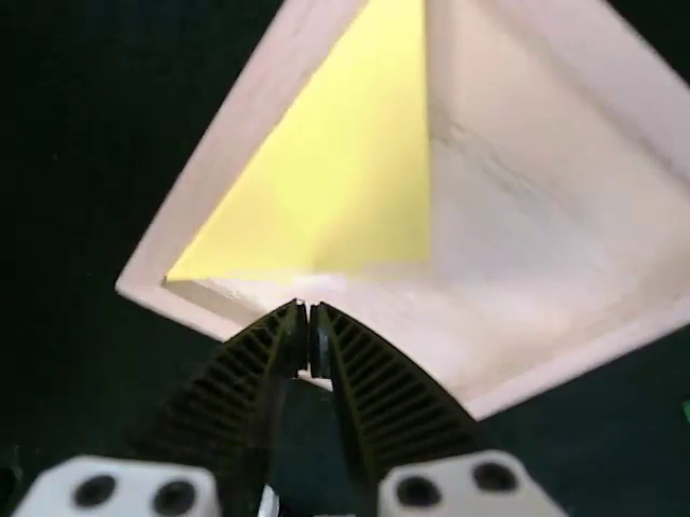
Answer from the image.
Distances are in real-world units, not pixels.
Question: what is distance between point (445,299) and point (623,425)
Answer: About 10.1 cm.

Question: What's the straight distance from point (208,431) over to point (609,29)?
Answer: About 9.6 cm.

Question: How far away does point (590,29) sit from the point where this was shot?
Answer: About 8.1 cm.

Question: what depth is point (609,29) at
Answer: About 8.1 cm.

